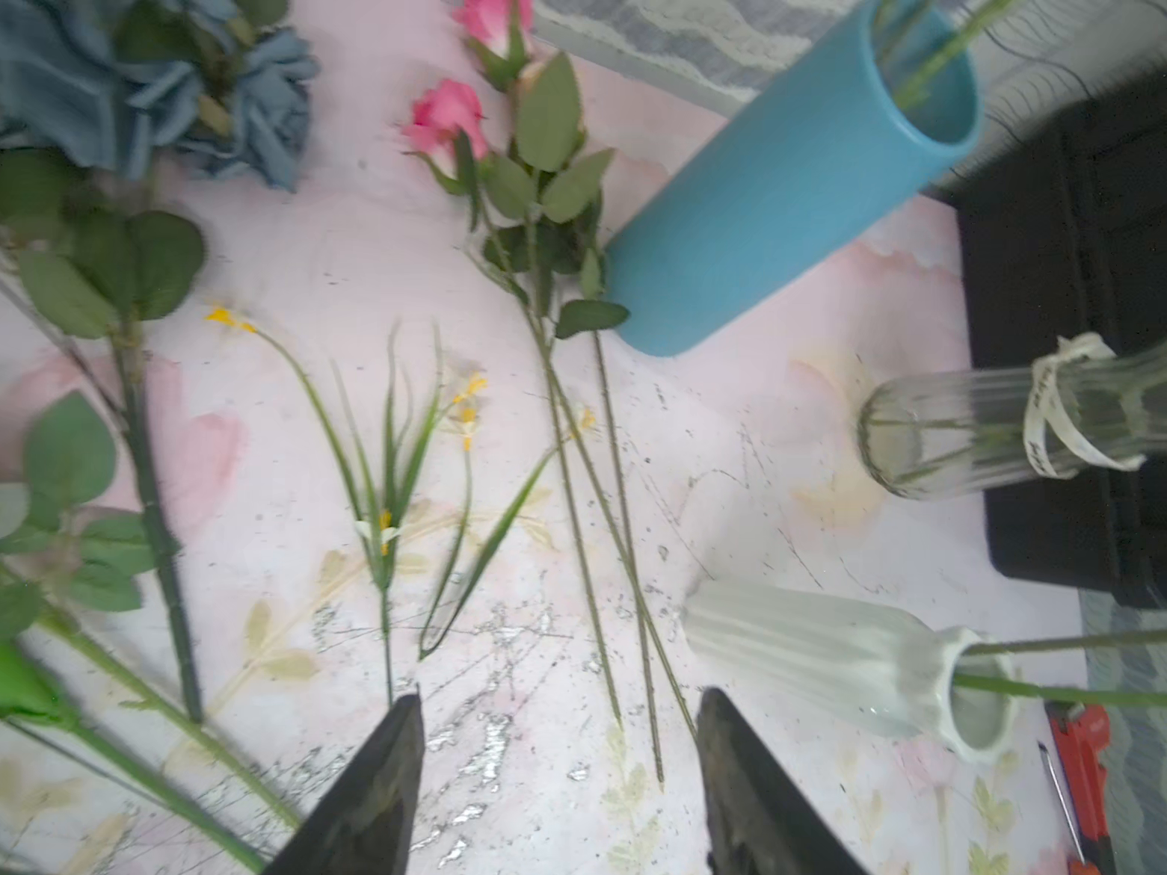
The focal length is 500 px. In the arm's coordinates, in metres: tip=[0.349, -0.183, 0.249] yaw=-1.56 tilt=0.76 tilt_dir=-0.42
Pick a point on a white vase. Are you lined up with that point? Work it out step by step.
White vase: at (853, 655)
Spot straight below the gripper: (422, 602)
Gap right in the picture ~ 0.184 m
Gap up in the picture ~ -0.018 m
Picture right, in the arm's axes = (cos(yaw), sin(yaw)) = (cos(-1.56), sin(-1.56)) = (0.011, -1.000)
Picture up, in the arm's axes = (-sin(yaw), cos(yaw)) = (1.000, 0.011)
Move = gap right * picture right + gap up * picture up = 0.184 * (0.011, -1.000) + (-0.018) * (1.000, 0.011) = (-0.016, -0.184) m
Target = tip + move = (0.349, -0.183) + (-0.016, -0.184) = (0.333, -0.367) m
Distance to move = sqrt((-0.016)**2 + (-0.184)**2) = 0.185 m
Lined up (within 0.02 m)? 0.185 >= 0.02, so no
